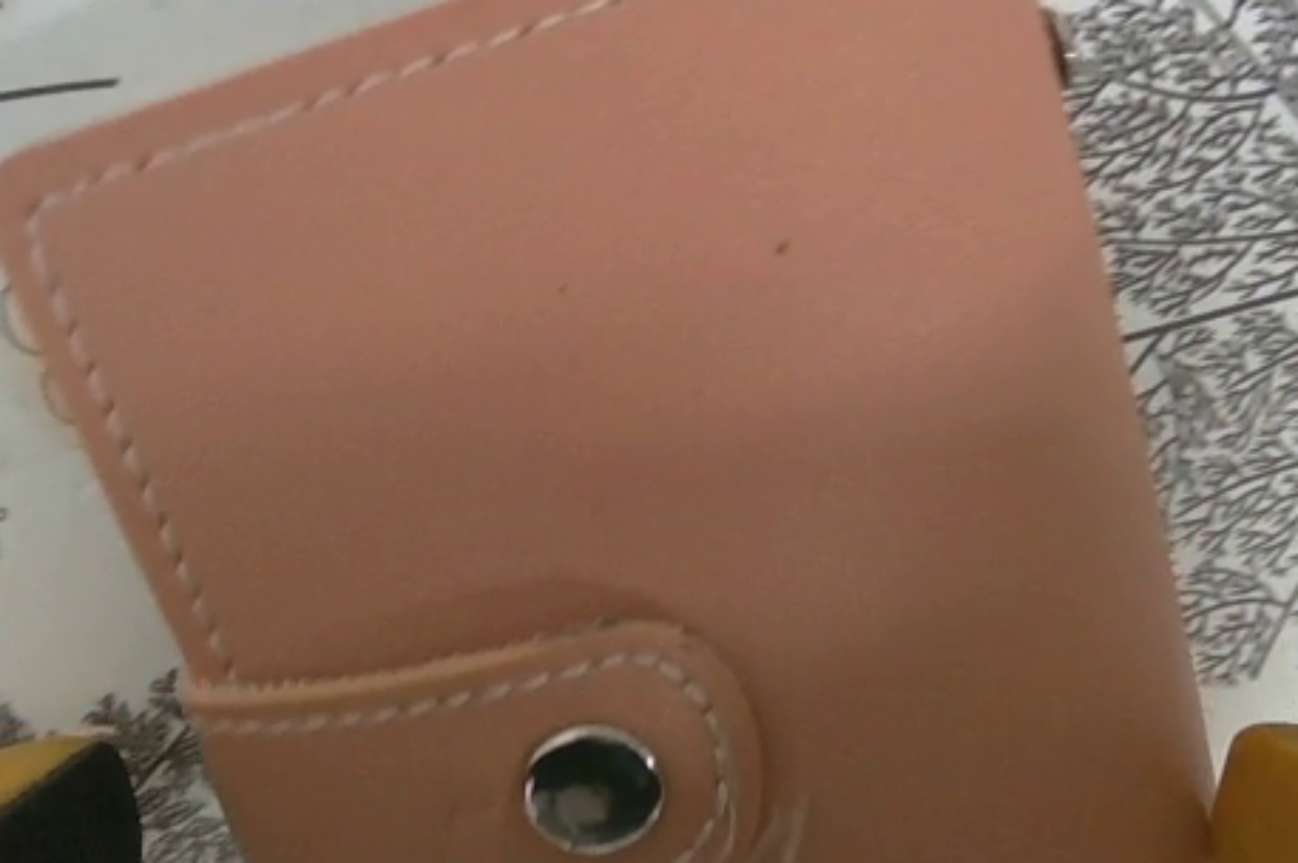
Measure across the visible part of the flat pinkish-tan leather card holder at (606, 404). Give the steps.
Physical span ≈ 7.2 cm
Opposite edges: (189, 691), (1144, 437)
Span in pixels = √((1144 − 189)² + (691 − 437)²) = 988 px
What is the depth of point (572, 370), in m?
0.073
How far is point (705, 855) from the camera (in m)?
0.078
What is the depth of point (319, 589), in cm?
7.6
